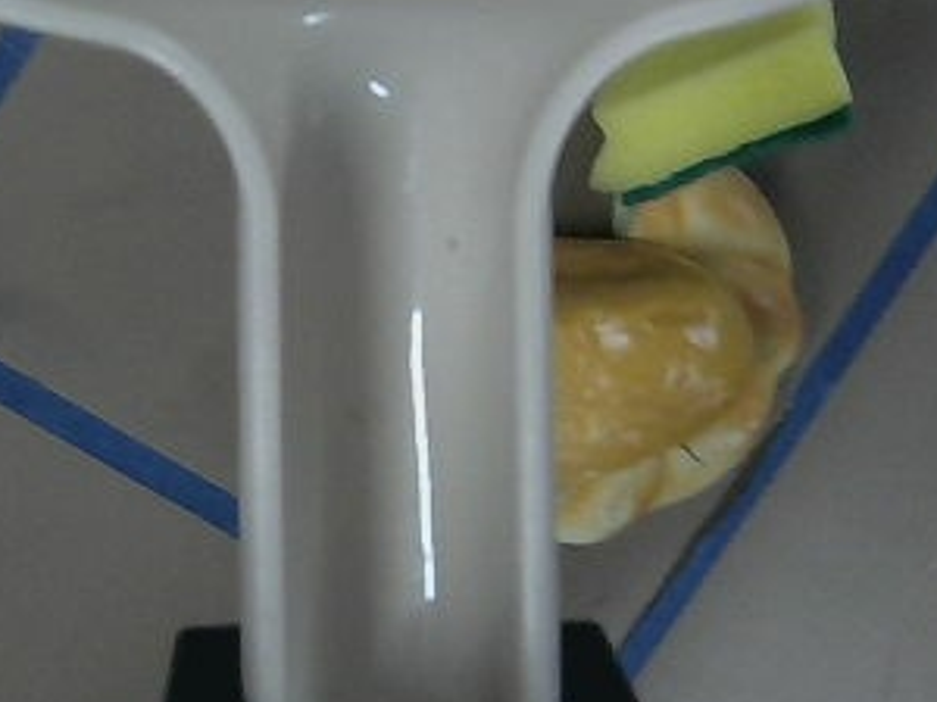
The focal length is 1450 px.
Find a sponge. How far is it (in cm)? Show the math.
Pixel: (719, 98)
Edge pixels: (608, 139), (837, 56)
Size in the image = sqrt((837 - 608)^2 + (139 - 56)^2) = 244 px
True size ≈ 5.6 cm
Distance from the camera = focal length * true size / size in the image = 1450 * 5.6 / 244 = 33.3 cm
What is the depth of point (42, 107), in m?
0.373
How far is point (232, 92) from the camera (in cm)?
14.4
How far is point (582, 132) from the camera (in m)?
0.387
